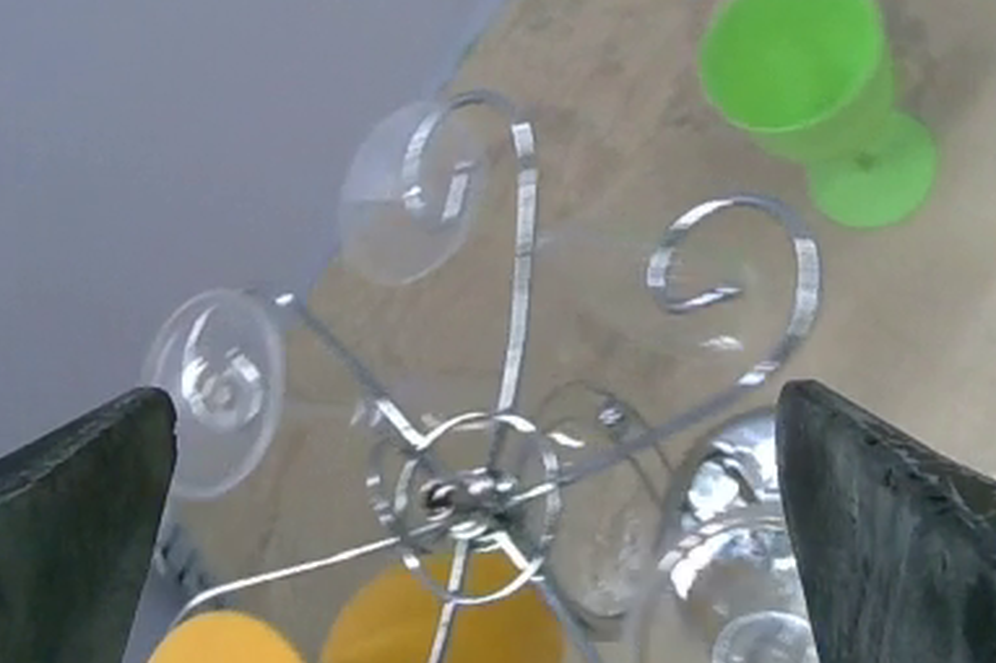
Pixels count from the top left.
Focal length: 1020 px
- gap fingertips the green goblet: 41.4 cm
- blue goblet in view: no
